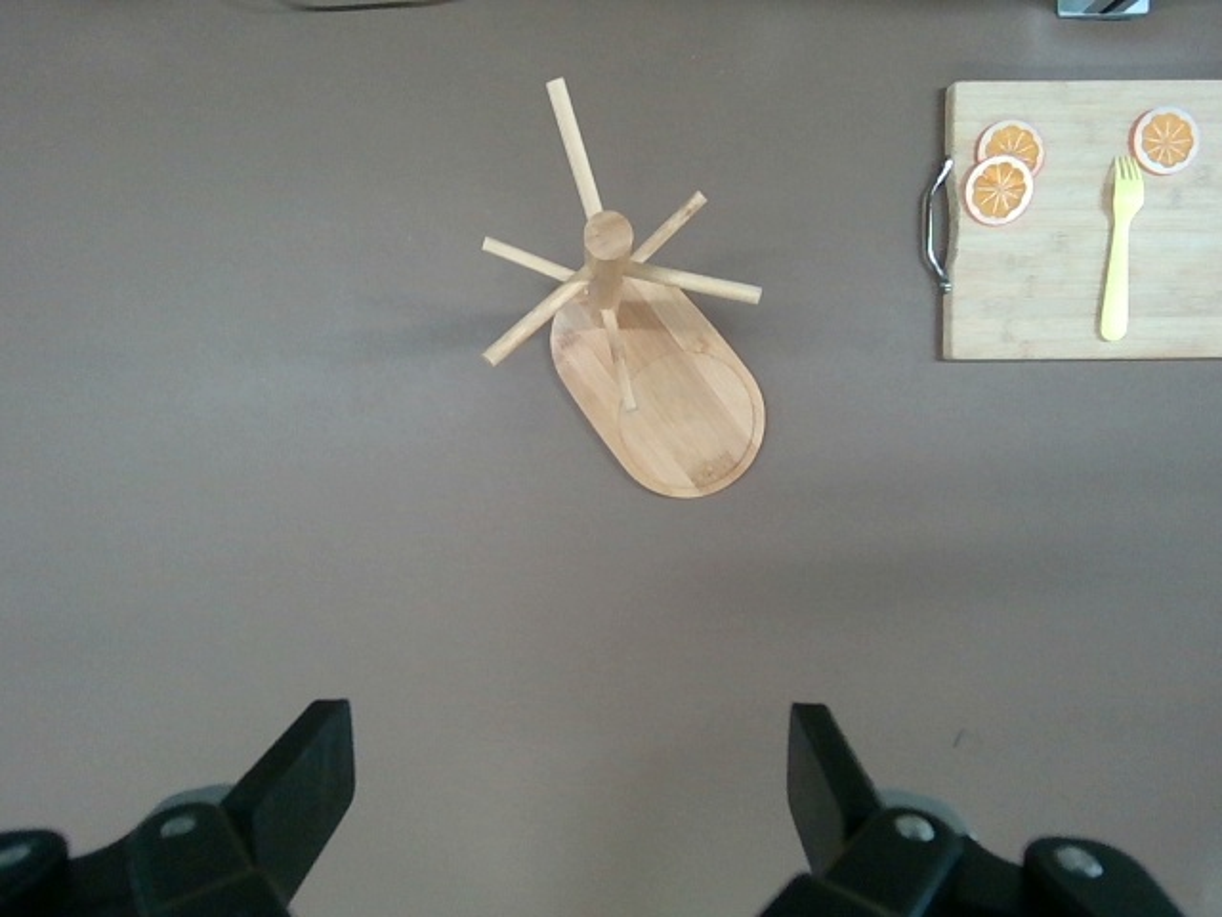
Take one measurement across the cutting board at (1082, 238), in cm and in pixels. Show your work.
Real size ≈ 23.7 cm
Edge pixels: (1082, 83), (1082, 358)
Apparent size = 358 - 83 = 275 px
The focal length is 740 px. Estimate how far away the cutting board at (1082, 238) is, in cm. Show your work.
Distance from the camera = focal length × real size / apparent size = 740 × 23.7 / 275 = 63.8 cm
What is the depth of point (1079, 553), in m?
0.681
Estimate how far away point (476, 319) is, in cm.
64.7
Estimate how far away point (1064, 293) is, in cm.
64.7
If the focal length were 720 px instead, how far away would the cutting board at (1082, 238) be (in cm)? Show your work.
Distance from the camera = focal length × real size / apparent size = 720 × 23.7 / 275 = 62.1 cm
